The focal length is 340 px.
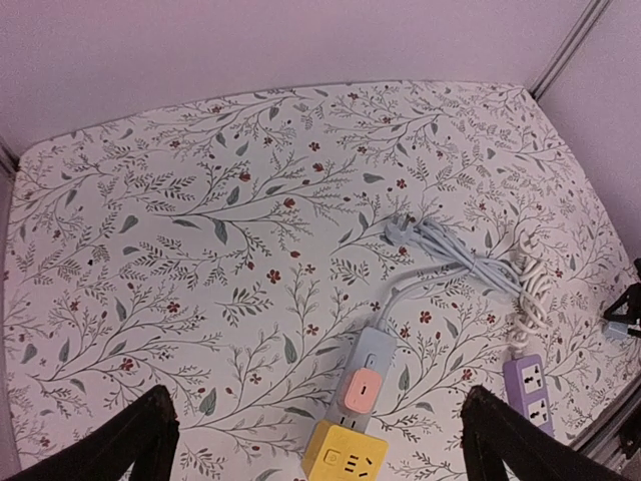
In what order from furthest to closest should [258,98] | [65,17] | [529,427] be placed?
1. [258,98]
2. [65,17]
3. [529,427]

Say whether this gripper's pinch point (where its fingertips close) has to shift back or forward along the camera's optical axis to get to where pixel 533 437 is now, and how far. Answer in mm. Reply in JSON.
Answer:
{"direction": "back", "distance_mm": 33}

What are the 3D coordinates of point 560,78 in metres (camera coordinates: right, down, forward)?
(0.614, -0.395, 0.650)

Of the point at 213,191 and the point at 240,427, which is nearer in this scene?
the point at 240,427

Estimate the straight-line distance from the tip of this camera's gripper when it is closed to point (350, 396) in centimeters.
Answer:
22.8

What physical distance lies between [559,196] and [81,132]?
879 mm

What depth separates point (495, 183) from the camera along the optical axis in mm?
533

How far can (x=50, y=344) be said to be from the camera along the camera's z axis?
0.324m

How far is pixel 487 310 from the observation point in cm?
42.8

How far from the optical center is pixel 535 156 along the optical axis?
1.927 feet

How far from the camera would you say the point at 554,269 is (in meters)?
0.477

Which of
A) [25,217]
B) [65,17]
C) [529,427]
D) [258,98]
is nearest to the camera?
[529,427]

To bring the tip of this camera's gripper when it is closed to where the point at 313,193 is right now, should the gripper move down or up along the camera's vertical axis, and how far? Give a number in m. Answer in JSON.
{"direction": "up", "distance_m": 0.110}

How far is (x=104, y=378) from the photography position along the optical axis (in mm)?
323

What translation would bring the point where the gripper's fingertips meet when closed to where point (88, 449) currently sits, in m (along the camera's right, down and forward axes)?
(-0.051, -0.005, -0.038)

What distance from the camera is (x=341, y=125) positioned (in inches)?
20.95

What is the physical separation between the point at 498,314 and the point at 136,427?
1.552ft

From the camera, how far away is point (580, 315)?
44.6 cm

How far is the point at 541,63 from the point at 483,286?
615 millimetres

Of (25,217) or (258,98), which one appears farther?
(258,98)

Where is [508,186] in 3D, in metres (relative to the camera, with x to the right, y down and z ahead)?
(0.337, -0.085, 0.535)

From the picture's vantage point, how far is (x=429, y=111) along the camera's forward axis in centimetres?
58.5

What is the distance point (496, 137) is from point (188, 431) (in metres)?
0.693

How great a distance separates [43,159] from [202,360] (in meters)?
0.425

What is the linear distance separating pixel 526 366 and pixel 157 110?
669mm

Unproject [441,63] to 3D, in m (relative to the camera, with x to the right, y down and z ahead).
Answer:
(0.246, -0.340, 0.590)

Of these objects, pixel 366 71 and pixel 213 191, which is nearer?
pixel 213 191
